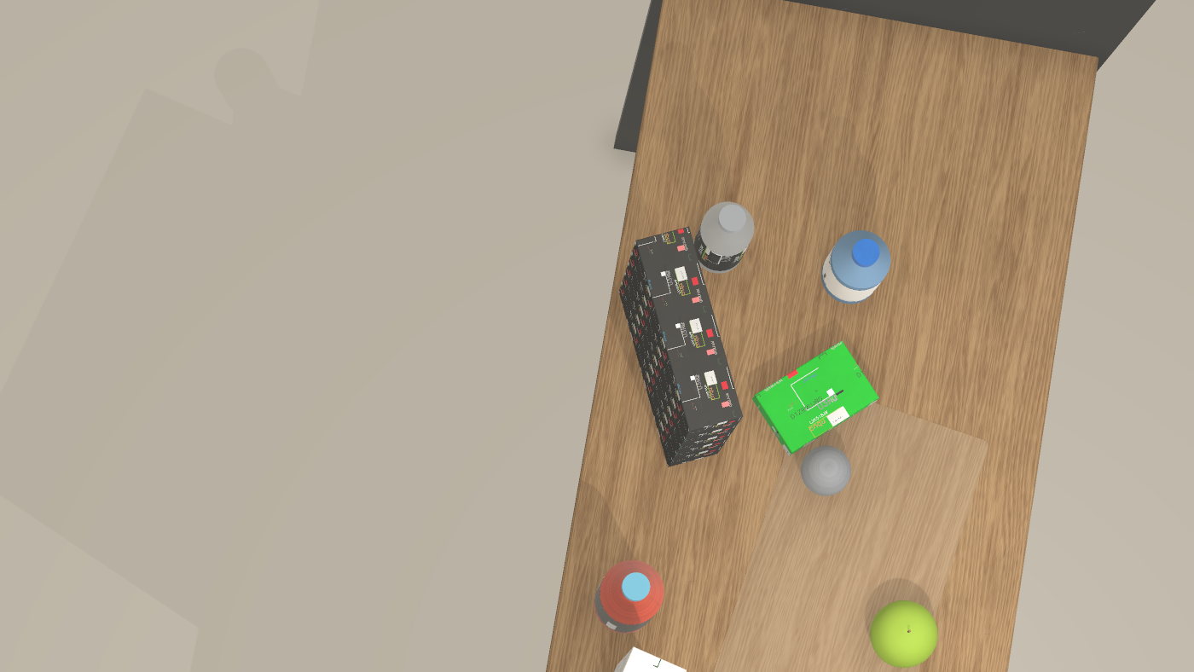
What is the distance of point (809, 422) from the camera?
3657 mm

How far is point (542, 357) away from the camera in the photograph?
15.035 feet

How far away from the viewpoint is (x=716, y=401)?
338.7 cm

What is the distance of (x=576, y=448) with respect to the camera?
4563mm

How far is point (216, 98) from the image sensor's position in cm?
462.1

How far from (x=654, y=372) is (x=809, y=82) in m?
0.432

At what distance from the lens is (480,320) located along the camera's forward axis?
4.587 metres

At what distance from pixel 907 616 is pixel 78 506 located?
141.2cm

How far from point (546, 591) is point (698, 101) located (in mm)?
1020

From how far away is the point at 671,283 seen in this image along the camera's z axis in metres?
3.406

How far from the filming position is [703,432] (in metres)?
3.433

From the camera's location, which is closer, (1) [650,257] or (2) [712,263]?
(1) [650,257]

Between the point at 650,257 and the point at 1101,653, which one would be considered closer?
the point at 650,257

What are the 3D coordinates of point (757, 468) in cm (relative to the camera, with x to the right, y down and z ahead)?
(18.3, 15.1, 367.9)

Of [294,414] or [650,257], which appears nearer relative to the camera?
[650,257]

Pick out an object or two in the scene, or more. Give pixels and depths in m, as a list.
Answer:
- ball (825, 470): 3.624 m

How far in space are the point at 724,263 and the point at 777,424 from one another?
0.630 ft

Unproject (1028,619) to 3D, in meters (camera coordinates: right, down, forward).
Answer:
(0.608, 0.400, 4.557)
